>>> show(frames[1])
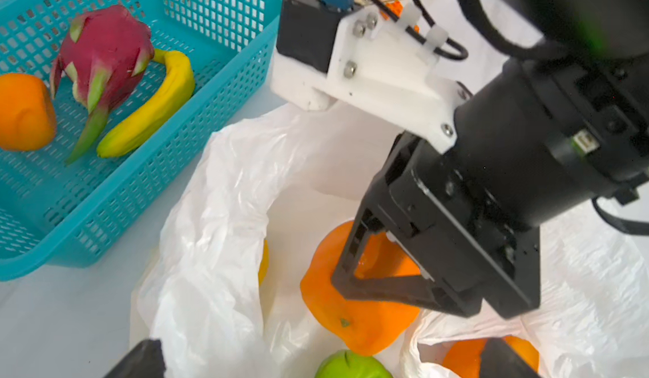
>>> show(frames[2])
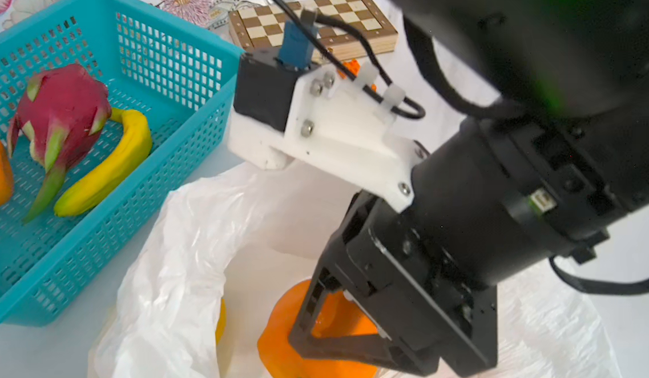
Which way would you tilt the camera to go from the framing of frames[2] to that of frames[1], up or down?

Down.

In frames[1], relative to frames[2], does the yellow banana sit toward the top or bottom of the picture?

Top.

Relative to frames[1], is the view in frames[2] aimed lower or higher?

Higher.

